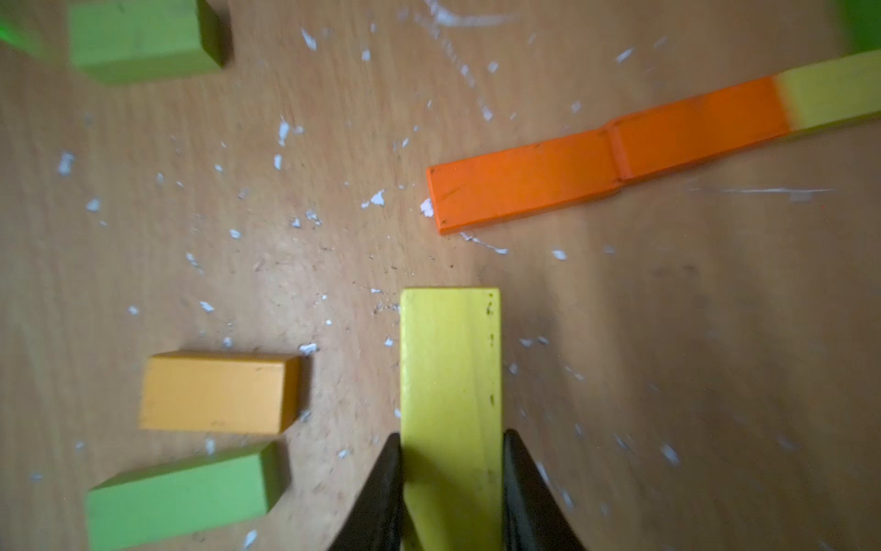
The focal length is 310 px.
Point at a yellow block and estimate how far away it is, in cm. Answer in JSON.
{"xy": [451, 320], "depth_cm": 8.6}
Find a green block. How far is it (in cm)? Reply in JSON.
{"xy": [197, 494], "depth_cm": 13.2}
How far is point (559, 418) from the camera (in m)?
0.146
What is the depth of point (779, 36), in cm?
16.4
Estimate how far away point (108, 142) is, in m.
0.156
